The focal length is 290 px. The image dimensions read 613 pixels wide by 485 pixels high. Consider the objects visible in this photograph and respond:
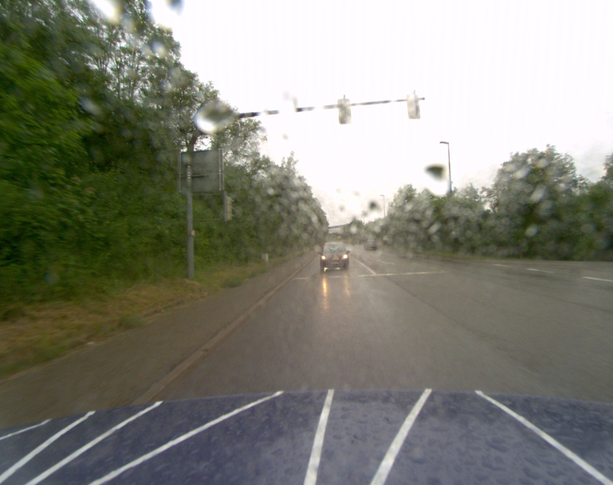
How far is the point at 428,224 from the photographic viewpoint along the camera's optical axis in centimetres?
2890

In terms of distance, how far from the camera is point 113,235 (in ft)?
23.2

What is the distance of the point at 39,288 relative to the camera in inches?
222

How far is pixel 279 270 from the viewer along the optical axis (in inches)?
671

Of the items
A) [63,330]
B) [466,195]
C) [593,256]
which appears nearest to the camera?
[63,330]

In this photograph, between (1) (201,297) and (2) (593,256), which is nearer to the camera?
(1) (201,297)

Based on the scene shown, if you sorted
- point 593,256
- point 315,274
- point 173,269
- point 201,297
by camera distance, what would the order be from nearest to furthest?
1. point 201,297
2. point 173,269
3. point 315,274
4. point 593,256

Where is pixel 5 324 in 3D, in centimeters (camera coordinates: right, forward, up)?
(-458, 485, -126)

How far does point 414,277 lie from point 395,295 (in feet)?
13.6

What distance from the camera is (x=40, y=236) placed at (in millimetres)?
5958

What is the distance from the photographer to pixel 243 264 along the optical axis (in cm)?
1686

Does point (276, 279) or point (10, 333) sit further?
point (276, 279)

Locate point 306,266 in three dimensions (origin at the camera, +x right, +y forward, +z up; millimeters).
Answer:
(129, 19526, -1637)

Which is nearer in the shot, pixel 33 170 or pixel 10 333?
pixel 10 333

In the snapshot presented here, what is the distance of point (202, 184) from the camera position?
10.1 meters

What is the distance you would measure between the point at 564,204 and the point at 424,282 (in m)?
21.4

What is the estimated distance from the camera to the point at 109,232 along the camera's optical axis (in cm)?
742

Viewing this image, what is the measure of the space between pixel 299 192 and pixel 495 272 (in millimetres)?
27669

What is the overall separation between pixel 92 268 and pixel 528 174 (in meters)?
31.4

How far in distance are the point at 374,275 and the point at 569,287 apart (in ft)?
23.9

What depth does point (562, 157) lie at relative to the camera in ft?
96.9

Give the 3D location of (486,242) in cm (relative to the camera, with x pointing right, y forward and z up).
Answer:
(1505, 2261, -1)

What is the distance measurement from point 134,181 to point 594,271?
19437 millimetres
